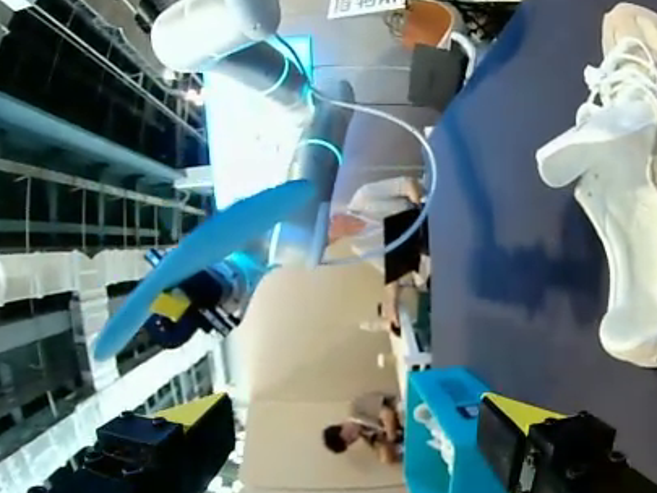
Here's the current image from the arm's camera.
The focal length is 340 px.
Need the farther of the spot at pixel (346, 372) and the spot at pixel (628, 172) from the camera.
the spot at pixel (346, 372)
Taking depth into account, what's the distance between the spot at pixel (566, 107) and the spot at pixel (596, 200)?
roughly 8.9 in
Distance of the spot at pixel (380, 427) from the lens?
roughly 87.9 in
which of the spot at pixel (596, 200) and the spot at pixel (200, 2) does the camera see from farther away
the spot at pixel (200, 2)
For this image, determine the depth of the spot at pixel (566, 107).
roughly 12.8 in
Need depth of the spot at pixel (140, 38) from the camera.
roughly 185.1 in
